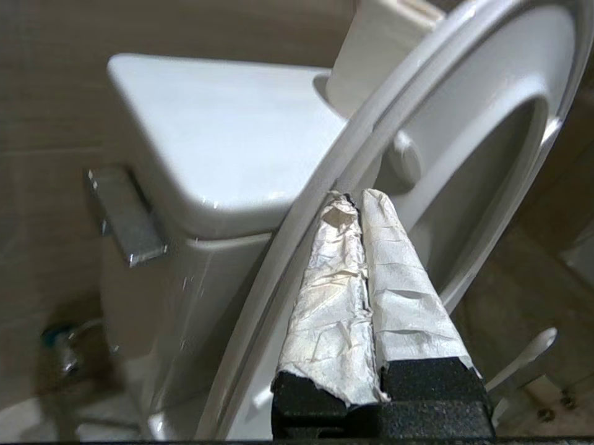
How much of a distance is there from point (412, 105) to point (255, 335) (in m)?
0.167

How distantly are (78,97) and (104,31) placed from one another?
77 millimetres

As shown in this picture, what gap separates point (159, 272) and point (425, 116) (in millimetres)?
212

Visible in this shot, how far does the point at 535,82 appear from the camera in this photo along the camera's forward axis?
0.266 meters

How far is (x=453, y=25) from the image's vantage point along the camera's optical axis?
0.200 metres

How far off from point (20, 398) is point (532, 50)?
968 mm

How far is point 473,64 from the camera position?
22.1 centimetres

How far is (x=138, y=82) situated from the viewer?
303 mm

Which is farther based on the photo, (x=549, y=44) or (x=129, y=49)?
(x=129, y=49)

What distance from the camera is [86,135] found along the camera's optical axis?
48.0 centimetres

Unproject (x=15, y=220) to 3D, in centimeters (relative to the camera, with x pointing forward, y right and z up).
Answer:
(50.8, -34.6, 0.2)

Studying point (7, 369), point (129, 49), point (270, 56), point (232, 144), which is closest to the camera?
point (232, 144)

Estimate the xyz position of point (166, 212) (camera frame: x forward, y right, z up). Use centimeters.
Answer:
(25.9, -8.3, 0.6)

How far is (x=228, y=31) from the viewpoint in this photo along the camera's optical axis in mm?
491

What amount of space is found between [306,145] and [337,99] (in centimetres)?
8.2

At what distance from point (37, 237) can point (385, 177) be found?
50.2 cm

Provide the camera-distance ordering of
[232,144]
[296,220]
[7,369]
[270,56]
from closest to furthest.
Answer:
[296,220]
[232,144]
[270,56]
[7,369]

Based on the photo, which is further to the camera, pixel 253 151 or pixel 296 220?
pixel 253 151

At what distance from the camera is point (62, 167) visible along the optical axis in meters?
0.494

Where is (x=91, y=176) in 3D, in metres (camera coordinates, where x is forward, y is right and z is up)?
(0.286, -0.143, 0.032)

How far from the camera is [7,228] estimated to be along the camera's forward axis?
0.510 m

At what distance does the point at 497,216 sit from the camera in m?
0.415

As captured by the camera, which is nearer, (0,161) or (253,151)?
(253,151)
